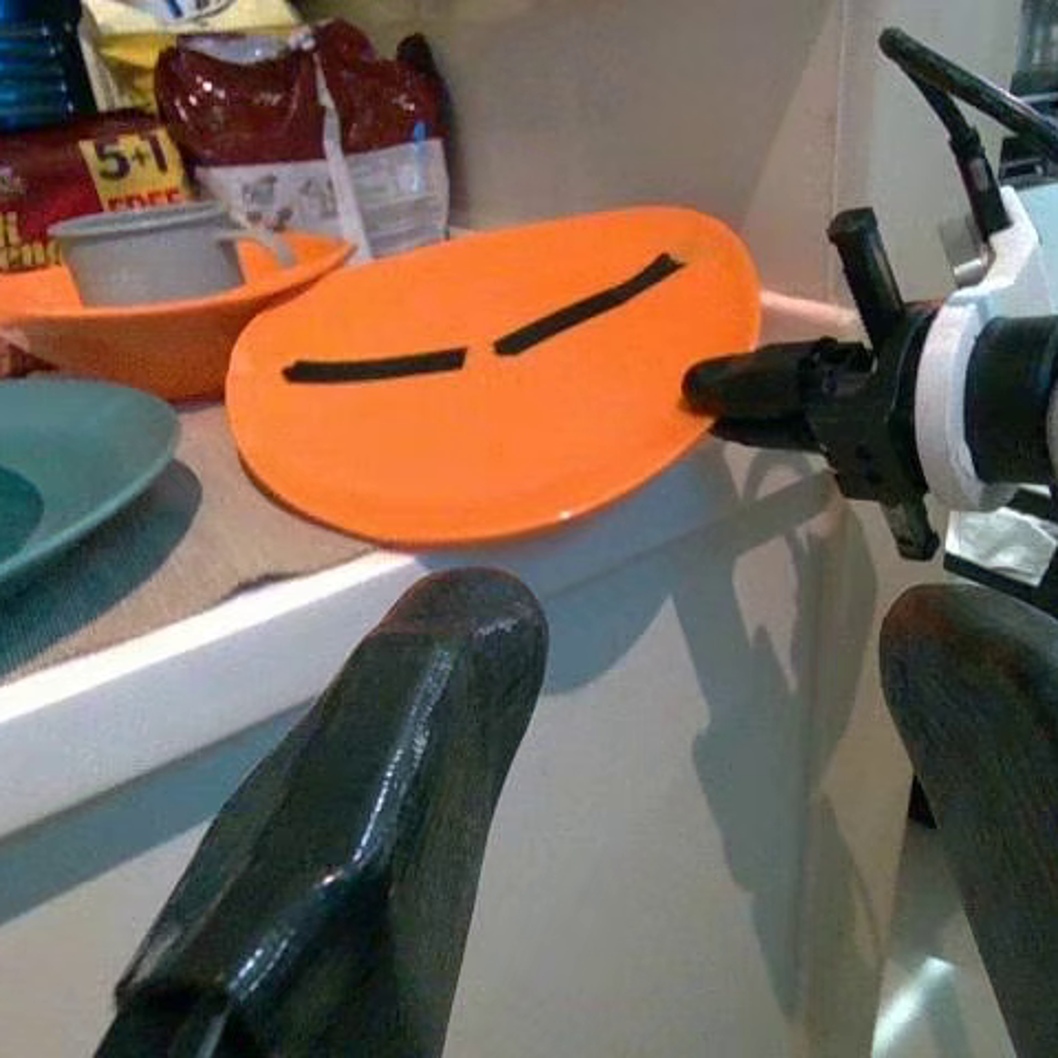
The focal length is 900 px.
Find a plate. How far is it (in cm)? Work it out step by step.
Position in the image: (505, 428)
Endpoints: (242, 449), (757, 320)
Span in the image = sqrt((757 - 242)^2 + (449 - 320)^2) = 531 px
True span ≈ 20.2 cm
Distance from the camera = focal length * true span / span in the image = 900 * 20.2 / 531 = 34.2 cm
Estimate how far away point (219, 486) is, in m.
0.339
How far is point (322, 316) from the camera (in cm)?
41.5
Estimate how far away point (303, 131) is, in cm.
55.8
